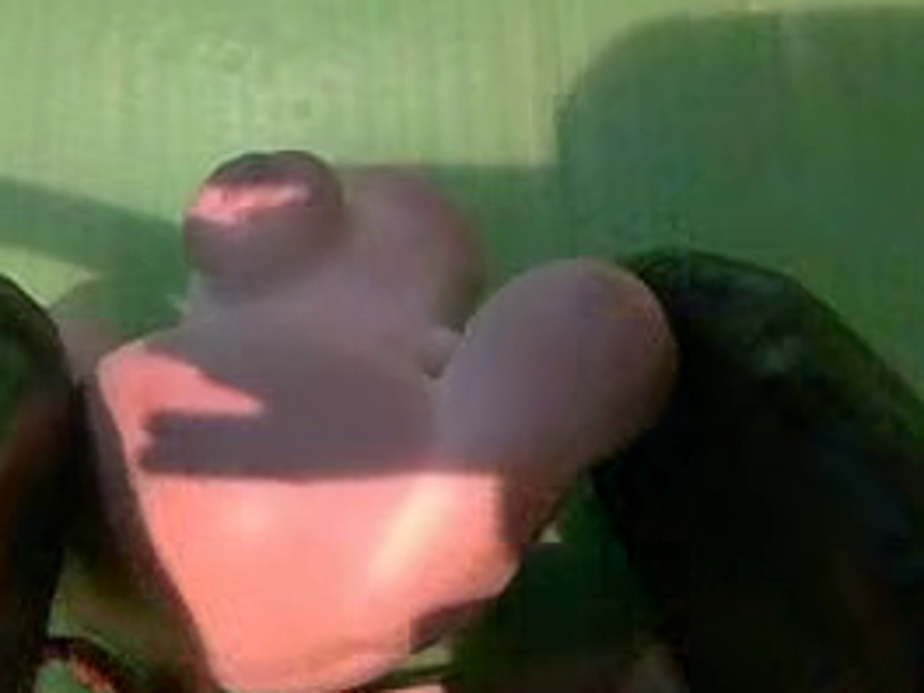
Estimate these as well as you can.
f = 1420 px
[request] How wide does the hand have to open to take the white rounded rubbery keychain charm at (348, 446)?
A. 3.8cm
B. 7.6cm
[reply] A
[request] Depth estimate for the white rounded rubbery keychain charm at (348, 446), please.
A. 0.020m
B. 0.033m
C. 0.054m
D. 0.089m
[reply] D
